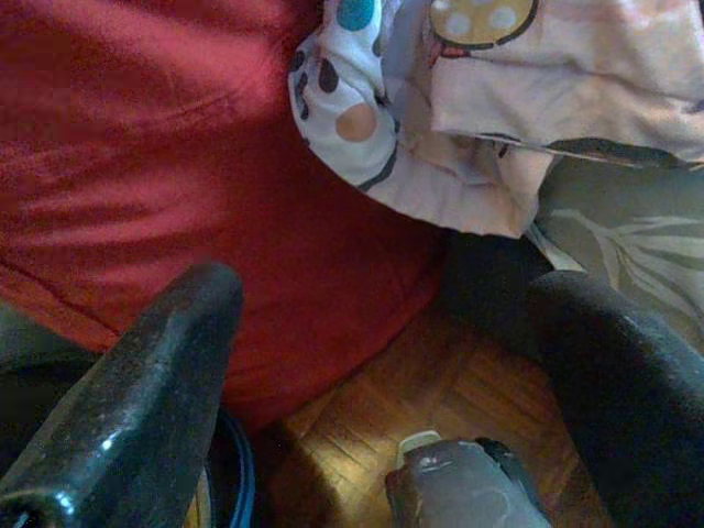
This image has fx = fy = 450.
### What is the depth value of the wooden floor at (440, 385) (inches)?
Approximately 23.4 inches.

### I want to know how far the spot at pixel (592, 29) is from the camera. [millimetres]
About 228 millimetres.

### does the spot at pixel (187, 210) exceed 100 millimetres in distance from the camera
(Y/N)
Y

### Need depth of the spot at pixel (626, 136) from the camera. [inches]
The spot at pixel (626, 136) sits about 9.6 inches away.

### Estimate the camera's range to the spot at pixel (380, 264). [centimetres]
I'd say 50.1 centimetres.

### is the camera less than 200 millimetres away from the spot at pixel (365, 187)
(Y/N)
N

